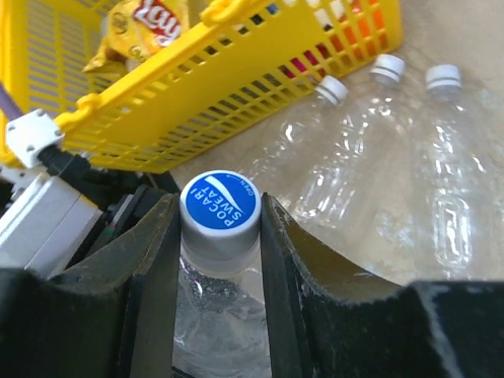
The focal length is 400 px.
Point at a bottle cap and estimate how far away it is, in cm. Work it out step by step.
Position in the image: (389, 66)
Edges: (376, 62), (402, 71)
Apparent span = √((402 − 376)² + (71 − 62)²) = 28 px
True span ≈ 2.9 cm
Depth = focal length × true span ÷ apparent span = 400 × 2.9 ÷ 28 = 41.4 cm
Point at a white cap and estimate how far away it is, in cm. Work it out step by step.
Position in the image: (220, 200)
Edges: (221, 170), (221, 276)
Apparent span = 276 − 170 = 106 px
True span ≈ 3.8 cm
Depth = focal length × true span ÷ apparent span = 400 × 3.8 ÷ 106 = 14.3 cm
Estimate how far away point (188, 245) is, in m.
0.137
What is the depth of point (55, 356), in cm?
4.6
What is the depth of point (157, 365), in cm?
9.3
